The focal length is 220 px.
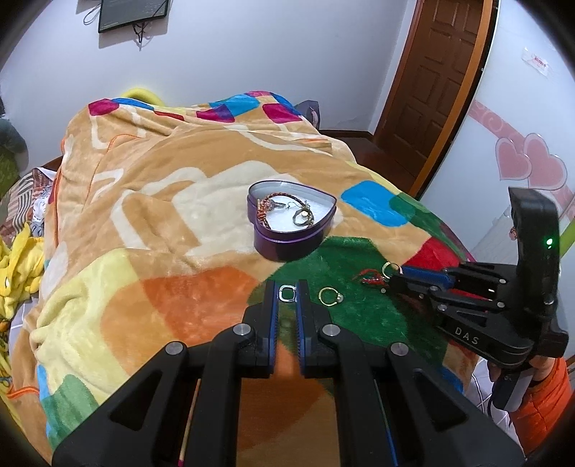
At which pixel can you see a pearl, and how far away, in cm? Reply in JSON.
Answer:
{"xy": [330, 296], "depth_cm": 19.3}

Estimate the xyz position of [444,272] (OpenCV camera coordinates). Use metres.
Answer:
(0.146, 0.038, 0.166)

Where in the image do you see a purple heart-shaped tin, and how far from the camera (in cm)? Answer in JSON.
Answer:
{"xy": [293, 220], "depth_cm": 23.4}

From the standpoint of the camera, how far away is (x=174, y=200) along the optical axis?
24.8cm

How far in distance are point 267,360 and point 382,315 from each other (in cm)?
15.0

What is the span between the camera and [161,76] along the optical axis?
2.900 feet

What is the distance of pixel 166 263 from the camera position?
6.47 inches

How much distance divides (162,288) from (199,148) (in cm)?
23.2

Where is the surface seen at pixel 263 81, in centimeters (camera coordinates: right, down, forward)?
(-16.2, -101.2, 123.6)

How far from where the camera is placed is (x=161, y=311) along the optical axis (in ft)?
0.425

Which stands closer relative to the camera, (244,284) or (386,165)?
(244,284)

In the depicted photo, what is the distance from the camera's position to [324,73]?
1.359 meters

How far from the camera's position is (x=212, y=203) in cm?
25.7

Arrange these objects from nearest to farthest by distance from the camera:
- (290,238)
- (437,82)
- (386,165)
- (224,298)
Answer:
(224,298)
(290,238)
(437,82)
(386,165)

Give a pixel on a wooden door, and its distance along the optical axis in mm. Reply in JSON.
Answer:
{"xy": [430, 90], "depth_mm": 1267}

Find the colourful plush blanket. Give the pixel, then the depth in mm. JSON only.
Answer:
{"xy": [179, 215], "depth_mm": 230}

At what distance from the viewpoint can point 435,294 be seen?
5.23 inches

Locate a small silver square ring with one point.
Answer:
(285, 293)

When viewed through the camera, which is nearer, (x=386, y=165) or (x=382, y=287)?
(x=382, y=287)

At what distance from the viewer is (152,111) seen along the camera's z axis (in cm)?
44.8

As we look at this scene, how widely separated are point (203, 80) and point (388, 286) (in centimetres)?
143.0

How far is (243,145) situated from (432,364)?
380 mm
